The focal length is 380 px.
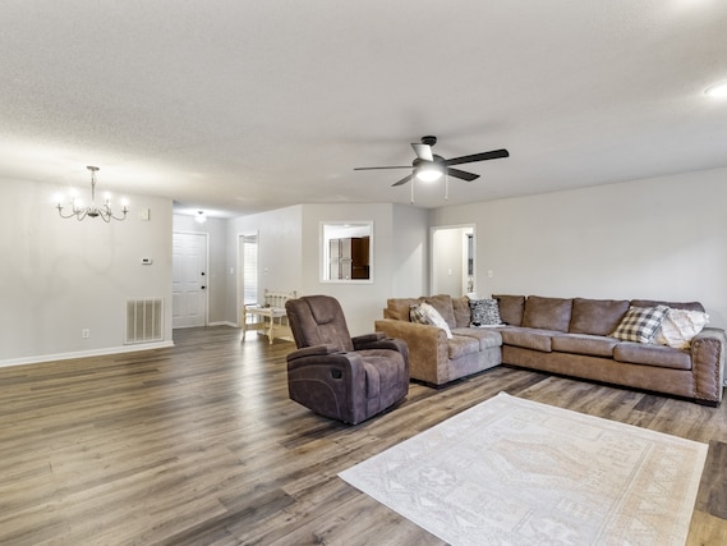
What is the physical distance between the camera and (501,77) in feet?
7.86

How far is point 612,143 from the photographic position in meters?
3.65

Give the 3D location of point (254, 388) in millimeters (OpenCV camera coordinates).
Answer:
(-1217, 1285, 4231)

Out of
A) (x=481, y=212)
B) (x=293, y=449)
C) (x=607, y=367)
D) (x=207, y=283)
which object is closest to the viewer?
(x=293, y=449)

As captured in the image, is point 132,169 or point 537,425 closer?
point 537,425

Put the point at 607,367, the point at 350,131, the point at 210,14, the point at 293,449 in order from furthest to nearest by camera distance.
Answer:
the point at 607,367, the point at 350,131, the point at 293,449, the point at 210,14

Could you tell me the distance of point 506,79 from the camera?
2.43m

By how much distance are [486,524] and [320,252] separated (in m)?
5.25

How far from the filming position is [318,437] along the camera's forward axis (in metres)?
2.99

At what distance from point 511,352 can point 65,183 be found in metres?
6.64

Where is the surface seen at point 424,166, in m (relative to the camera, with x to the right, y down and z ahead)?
(0.53, -0.92, 3.30)

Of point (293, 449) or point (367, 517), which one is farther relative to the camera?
point (293, 449)

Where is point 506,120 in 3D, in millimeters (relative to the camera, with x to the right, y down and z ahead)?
(1146, -1221, 3084)

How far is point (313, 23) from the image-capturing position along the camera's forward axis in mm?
1856

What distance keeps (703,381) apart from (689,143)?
2.30m

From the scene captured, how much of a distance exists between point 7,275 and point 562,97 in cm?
669

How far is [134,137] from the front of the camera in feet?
11.3

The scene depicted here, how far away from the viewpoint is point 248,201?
661 centimetres

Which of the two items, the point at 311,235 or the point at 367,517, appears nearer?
the point at 367,517

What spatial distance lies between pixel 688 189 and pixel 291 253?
5.85m

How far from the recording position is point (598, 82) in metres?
2.47

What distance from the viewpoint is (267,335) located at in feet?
24.3

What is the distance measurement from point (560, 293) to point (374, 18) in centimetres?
513
